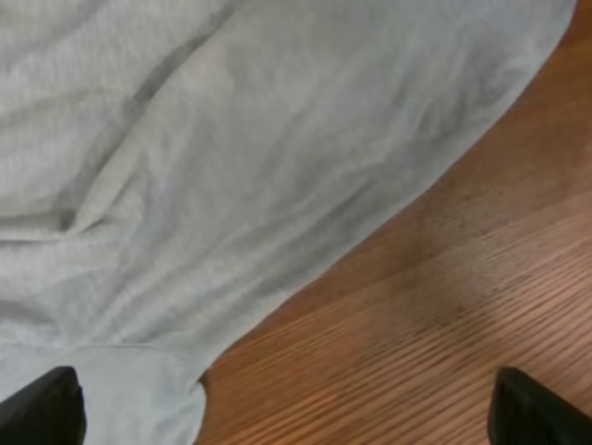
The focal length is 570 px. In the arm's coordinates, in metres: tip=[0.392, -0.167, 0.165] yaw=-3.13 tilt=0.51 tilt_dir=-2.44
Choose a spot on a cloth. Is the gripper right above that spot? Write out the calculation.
Cloth: at (105, 88)
Spot straight below the gripper: (132, 217)
Offset right in the image ~ -0.010 m
Offset up in the image ~ 0.057 m
Image right, in the arm's axes = (cos(yaw), sin(yaw)) = (cos(-3.13), sin(-3.13)) = (-1.000, -0.012)
Image up, in the arm's axes = (-sin(yaw), cos(yaw)) = (0.012, -1.000)
Move = offset right * image right + offset up * image up = -0.010 * (-1.000, -0.012) + 0.057 * (0.012, -1.000) = (0.011, -0.057) m
Goal = tip + move = (0.392, -0.167) + (0.011, -0.057) = (0.403, -0.224) m
Distance to move = sqrt(0.011**2 + (-0.057)**2) = 0.058 m
Lined up (within 0.02 m)? 0.058 >= 0.02, so no
